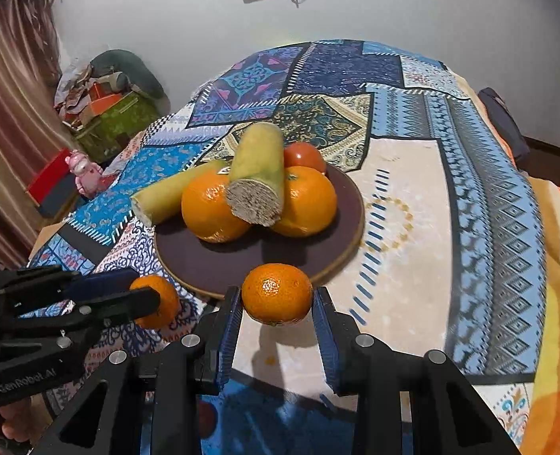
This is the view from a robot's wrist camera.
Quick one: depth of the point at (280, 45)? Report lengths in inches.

40.8 inches.

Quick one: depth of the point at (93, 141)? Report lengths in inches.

45.6 inches.

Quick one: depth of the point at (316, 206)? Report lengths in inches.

7.0 inches.

